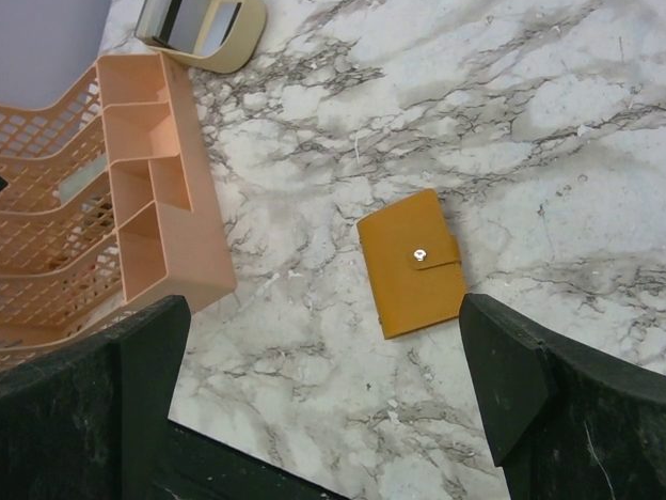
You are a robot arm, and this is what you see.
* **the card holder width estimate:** 3.1 inches
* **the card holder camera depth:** 14.7 inches
